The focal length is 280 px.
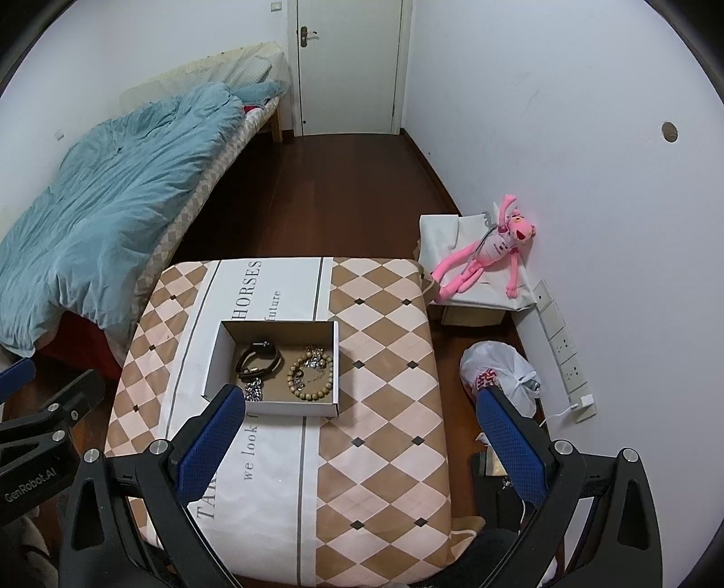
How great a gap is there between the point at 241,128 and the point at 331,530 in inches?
61.00

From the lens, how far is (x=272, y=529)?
271mm

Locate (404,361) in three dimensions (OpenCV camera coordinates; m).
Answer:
(0.071, 0.084, 0.430)

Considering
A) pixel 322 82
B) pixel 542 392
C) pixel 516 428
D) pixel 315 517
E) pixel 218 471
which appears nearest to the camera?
pixel 516 428

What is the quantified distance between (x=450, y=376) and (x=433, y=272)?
1.152 ft

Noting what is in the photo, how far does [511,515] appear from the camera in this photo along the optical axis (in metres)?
0.567

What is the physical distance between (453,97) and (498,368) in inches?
51.99

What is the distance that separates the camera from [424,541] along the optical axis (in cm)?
26.8

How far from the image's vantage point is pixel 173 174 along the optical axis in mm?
624

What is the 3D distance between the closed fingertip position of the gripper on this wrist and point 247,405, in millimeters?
259

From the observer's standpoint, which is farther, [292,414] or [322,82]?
[322,82]

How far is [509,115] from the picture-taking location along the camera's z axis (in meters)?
0.710

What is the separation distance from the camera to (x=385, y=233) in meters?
1.312

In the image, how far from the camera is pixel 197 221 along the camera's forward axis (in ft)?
4.432

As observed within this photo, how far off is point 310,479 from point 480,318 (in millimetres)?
764

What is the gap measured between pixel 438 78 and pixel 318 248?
1.262m

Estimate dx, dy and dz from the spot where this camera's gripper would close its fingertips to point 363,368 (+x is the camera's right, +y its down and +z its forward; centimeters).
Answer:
(0.4, 5.6, 29.3)

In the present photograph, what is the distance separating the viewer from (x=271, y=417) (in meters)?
0.369

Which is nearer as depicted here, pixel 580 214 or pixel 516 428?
pixel 516 428

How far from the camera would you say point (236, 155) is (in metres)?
1.049

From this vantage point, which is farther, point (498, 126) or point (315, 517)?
point (498, 126)

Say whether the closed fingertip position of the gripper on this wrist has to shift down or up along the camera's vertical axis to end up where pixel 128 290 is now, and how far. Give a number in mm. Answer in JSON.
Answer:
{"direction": "up", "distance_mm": 75}

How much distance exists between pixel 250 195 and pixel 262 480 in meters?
1.590

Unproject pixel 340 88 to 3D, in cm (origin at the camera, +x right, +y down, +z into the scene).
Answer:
(-15.8, -179.8, 176.3)

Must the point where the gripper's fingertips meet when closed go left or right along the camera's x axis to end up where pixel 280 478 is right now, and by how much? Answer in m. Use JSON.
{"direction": "left", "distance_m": 0.108}

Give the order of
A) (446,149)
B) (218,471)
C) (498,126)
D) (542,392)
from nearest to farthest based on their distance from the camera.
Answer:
1. (218,471)
2. (542,392)
3. (498,126)
4. (446,149)

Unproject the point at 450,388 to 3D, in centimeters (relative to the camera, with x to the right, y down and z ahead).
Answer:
(29.5, 26.4, 85.4)
